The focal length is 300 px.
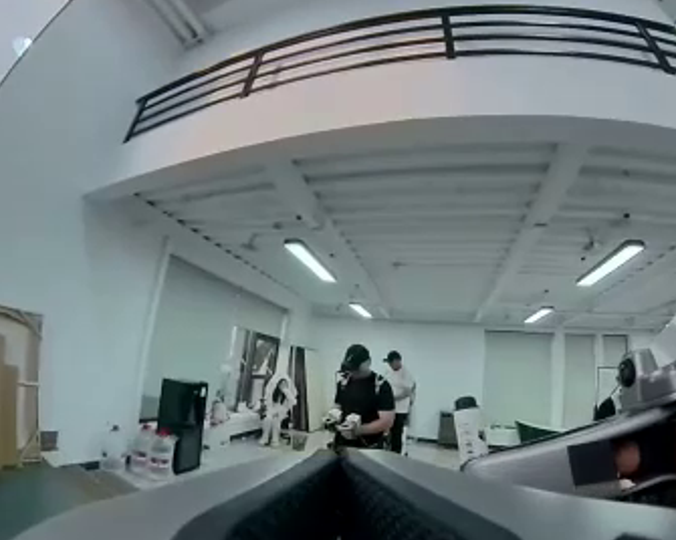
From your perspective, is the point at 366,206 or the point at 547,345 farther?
the point at 547,345

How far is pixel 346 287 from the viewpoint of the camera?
5402 mm

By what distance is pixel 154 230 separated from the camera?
354.8 centimetres

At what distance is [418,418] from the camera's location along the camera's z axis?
6052 mm

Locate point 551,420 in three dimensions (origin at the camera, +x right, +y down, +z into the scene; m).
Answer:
(4.699, 3.190, 5.319)

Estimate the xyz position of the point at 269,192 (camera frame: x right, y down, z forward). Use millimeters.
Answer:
(-685, -786, 3000)

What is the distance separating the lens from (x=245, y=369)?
5.27m

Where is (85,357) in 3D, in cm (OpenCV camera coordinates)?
(-266.1, 86.1, 257.7)

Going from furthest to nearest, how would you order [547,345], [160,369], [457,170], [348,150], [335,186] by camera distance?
[547,345]
[160,369]
[335,186]
[457,170]
[348,150]

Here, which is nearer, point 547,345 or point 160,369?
point 160,369

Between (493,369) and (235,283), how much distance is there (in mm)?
5759

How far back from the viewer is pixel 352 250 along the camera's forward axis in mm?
4114

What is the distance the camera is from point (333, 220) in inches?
137.32

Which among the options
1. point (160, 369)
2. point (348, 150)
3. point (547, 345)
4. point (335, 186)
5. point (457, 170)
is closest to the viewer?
point (348, 150)

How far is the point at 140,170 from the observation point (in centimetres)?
232.5

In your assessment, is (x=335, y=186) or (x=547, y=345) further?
(x=547, y=345)

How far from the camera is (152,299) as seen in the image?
3.48 meters

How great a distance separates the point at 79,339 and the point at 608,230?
18.383 ft

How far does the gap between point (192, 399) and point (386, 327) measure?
4492 mm

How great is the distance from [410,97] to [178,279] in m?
3.73

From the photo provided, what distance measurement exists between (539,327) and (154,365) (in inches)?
297.10

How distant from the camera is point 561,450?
0.335 ft

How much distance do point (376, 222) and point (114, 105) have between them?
3270 millimetres
